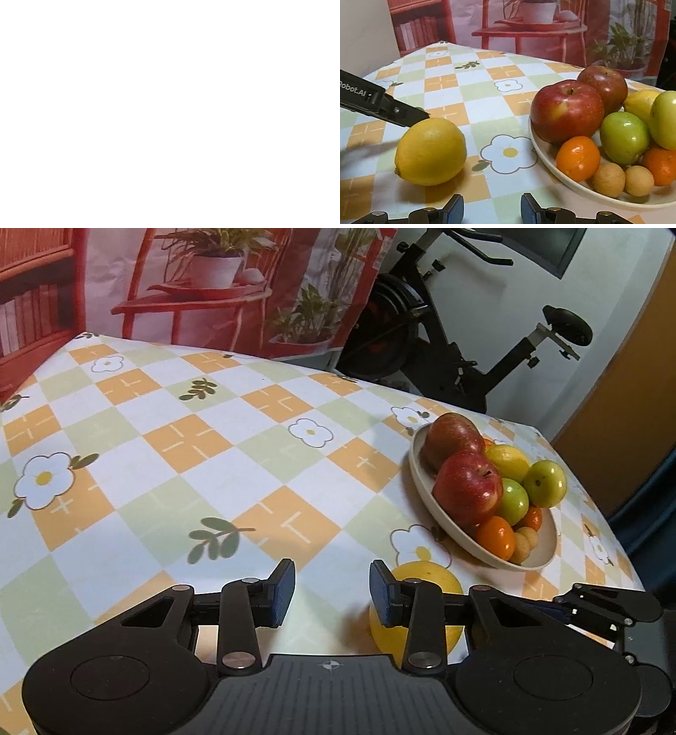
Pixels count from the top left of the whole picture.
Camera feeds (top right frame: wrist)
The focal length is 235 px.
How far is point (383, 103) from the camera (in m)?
0.156
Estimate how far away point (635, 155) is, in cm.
16.9
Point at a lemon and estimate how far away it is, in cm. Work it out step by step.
Pixel: (430, 151)
Opposite edges: (430, 117), (430, 186)
Apparent size = 186 - 117 = 69 px
Actual size ≈ 5.5 cm
Depth = focal length · actual size / apparent size = 235 · 5.5 / 69 = 18.7 cm
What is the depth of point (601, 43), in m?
0.852
